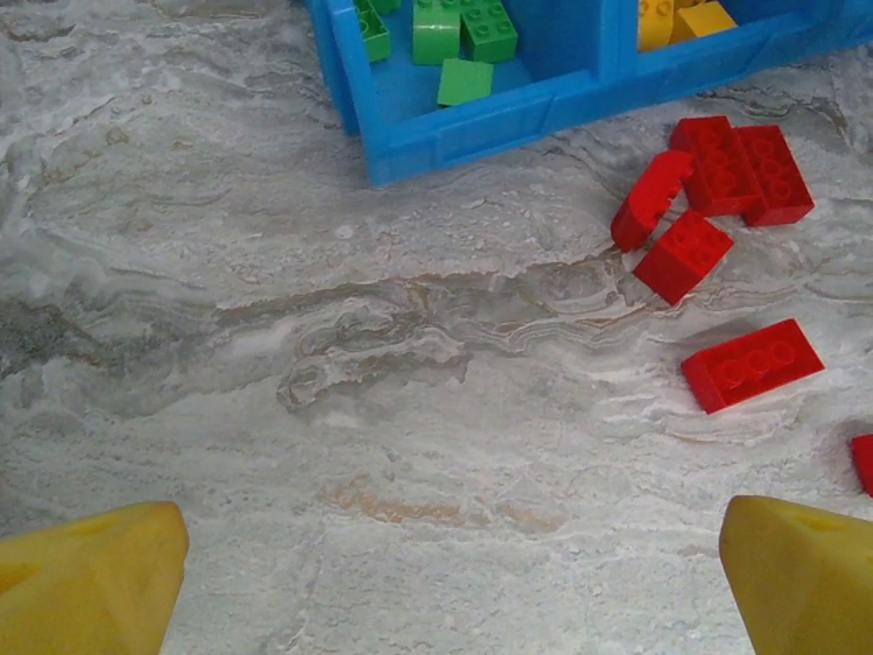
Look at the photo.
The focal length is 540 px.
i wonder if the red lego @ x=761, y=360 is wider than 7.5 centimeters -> no
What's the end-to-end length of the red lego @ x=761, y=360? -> 6.7 centimeters
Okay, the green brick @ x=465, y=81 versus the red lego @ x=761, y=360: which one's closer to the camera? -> the red lego
